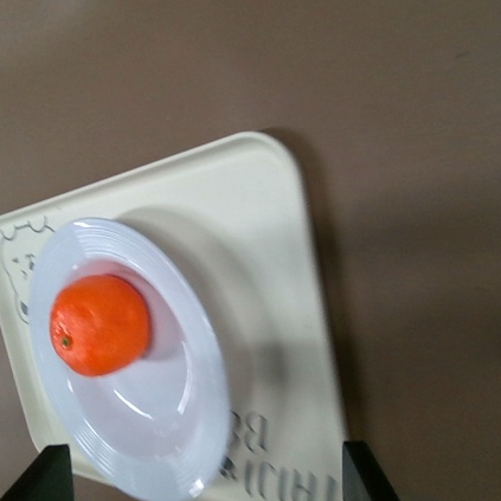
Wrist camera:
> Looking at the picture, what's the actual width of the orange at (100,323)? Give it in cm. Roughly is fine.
7 centimeters.
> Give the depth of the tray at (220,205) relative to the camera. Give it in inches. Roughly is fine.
11 inches.
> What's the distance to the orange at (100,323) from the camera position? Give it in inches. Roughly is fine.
12 inches.
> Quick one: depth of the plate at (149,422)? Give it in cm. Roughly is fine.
38 centimeters.
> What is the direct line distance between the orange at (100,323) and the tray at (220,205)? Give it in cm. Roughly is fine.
11 centimeters.
